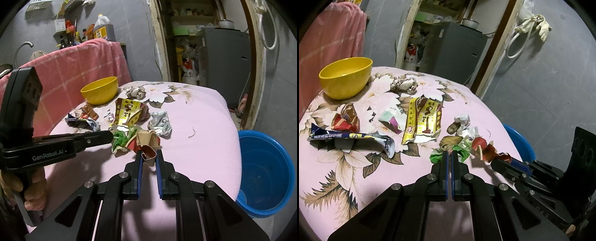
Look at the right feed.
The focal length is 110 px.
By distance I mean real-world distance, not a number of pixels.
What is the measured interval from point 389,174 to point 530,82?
0.929m

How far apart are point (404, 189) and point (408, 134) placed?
9.0 cm

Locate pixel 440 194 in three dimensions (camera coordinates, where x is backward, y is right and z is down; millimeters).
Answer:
(-62, -5, 44)

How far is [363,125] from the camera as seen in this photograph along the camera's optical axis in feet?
0.474

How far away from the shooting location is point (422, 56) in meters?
1.260

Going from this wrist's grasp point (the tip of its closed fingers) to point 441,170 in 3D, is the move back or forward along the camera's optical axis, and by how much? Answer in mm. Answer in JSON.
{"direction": "back", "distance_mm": 45}

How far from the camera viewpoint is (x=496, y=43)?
0.701 m

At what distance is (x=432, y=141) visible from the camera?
0.551 feet

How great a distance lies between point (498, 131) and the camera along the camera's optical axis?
0.233 m

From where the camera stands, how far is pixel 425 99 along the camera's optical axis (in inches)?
5.78

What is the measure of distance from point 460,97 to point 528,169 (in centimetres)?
21.2

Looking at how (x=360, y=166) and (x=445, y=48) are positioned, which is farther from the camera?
(x=445, y=48)

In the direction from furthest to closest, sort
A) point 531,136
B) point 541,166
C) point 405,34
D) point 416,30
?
point 416,30 → point 531,136 → point 405,34 → point 541,166

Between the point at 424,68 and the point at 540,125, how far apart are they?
4.227ft

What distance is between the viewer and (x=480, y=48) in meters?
0.998

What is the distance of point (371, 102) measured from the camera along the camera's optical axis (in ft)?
0.602

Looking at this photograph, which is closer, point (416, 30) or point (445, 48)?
point (445, 48)

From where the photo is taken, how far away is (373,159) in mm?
109

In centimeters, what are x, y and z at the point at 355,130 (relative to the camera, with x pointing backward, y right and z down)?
(-12.0, -12.9, 0.7)

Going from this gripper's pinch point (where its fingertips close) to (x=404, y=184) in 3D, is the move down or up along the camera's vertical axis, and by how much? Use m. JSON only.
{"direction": "down", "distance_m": 0.029}

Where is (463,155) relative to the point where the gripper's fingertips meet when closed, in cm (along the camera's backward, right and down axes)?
(-0.6, 1.8, 0.3)

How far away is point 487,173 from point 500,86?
94.8 cm

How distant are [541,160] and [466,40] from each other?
3.994 ft

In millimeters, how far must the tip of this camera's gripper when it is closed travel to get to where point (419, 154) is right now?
38

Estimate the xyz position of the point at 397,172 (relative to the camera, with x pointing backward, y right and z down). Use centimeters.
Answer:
(-11.0, -5.6, 5.3)

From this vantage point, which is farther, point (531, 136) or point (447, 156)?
point (531, 136)

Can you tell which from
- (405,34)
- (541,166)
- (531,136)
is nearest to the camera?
(541,166)
